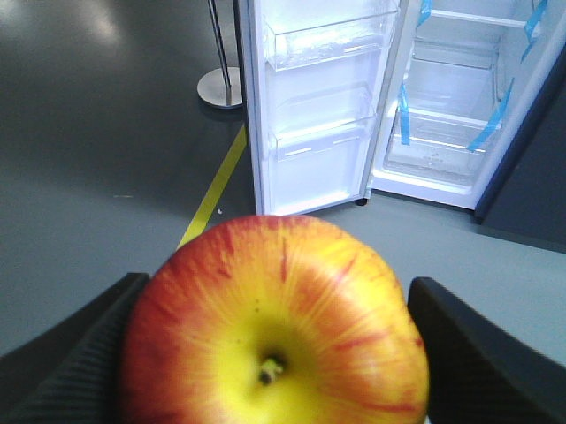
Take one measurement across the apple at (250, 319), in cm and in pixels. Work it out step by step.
Actual span ≈ 6.0 cm
Endpoints: (130, 319), (411, 319)
Span in the image = 411 − 130 = 281 px
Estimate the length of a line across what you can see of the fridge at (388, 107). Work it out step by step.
Actual span ≈ 74.0 cm
Endpoints: (245, 107), (530, 107)
Span in the image = 530 − 245 = 285 px
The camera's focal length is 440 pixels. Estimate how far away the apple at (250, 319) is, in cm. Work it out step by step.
Distance from the camera = focal length × actual span ÷ span in the image = 440 × 6.0 ÷ 281 = 9.4 cm
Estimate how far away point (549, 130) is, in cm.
108.8
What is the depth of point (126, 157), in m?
1.70
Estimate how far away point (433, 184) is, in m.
1.47
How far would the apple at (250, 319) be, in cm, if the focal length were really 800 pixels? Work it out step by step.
Distance from the camera = focal length × actual span ÷ span in the image = 800 × 6.0 ÷ 281 = 17.1 cm
